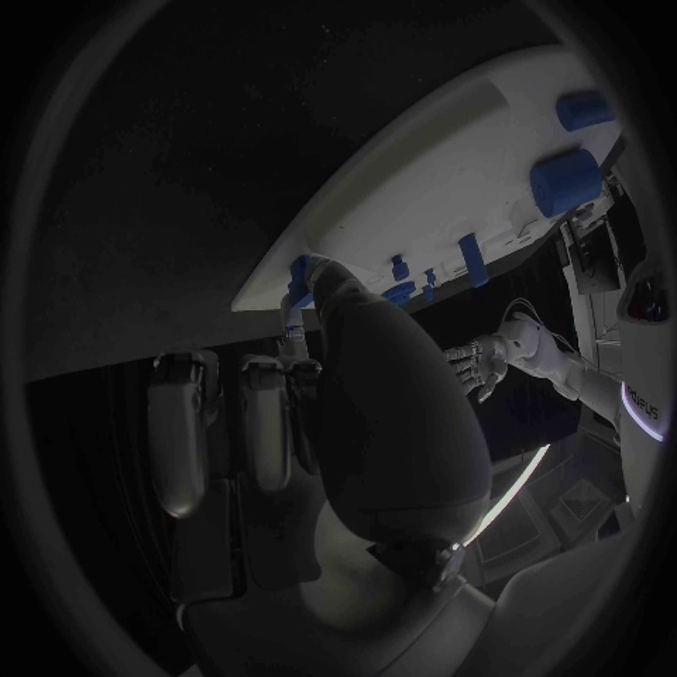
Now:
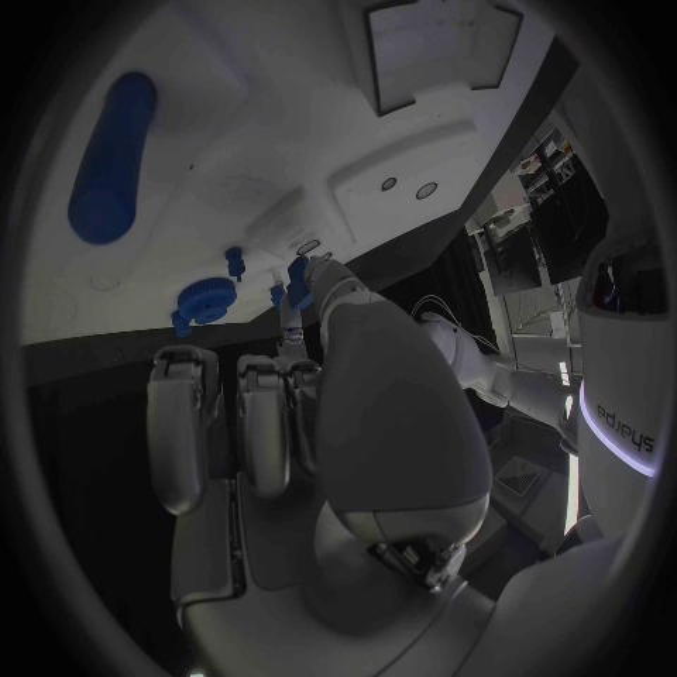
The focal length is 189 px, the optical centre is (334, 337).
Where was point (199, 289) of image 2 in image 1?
[405, 290]
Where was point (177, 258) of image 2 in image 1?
[410, 274]
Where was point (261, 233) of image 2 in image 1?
[451, 266]
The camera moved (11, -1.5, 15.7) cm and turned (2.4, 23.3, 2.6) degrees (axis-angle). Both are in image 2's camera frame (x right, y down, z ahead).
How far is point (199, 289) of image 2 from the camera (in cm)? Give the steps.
Same point in image 1: (405, 290)
Lens distortion: too large to triangulate
Depth by eye ≈ 14.3 cm
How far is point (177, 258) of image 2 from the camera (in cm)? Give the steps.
Same point in image 1: (410, 274)
Lens distortion: too large to triangulate
Depth by eye ≈ 10.3 cm
